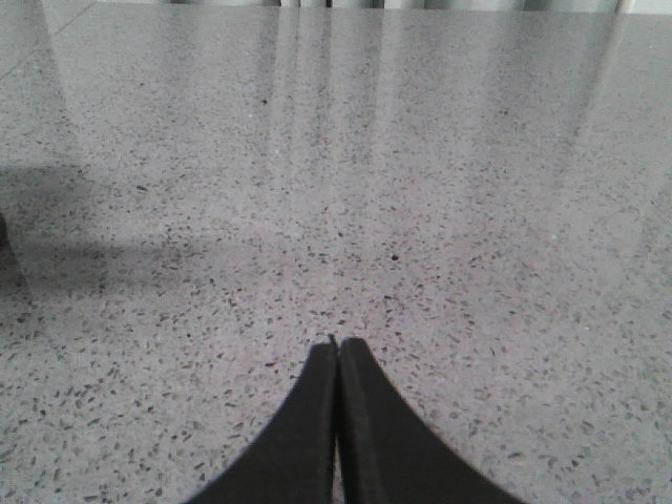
**Question:** farther from camera: the point at (528, 109) than the point at (343, 321)?
**Answer:** yes

**Question:** farther from camera: the point at (568, 204) than the point at (516, 156)?
**Answer:** no

**Question:** farther from camera: the point at (206, 294) than the point at (458, 166)?
**Answer:** no

**Question:** How far is the point at (357, 81) from me, looking through this camera?
**Answer:** Its depth is about 0.379 meters.

**Question:** Next, the distance between the point at (568, 204) and the point at (206, 294).
**Answer:** Straight line: 0.178 meters.

